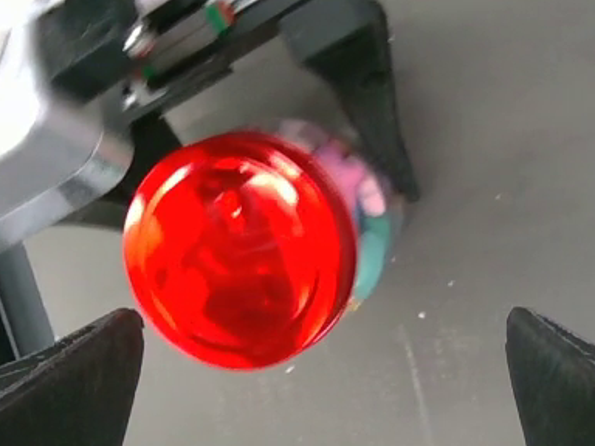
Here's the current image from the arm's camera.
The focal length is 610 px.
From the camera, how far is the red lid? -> Approximately 159 mm
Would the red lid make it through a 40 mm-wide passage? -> No
